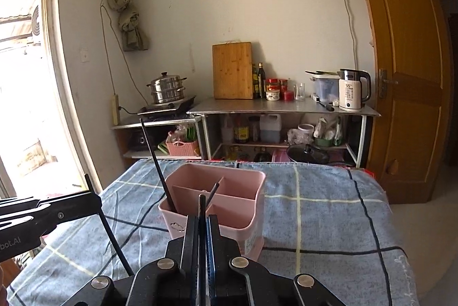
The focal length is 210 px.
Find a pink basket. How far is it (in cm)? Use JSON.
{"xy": [177, 149], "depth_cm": 140.8}
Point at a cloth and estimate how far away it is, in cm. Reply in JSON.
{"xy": [327, 222], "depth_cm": 34.3}
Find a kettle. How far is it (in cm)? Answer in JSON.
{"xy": [352, 99], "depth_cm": 87.9}
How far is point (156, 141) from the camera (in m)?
1.556
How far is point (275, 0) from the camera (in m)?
1.088
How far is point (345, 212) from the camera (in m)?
0.353
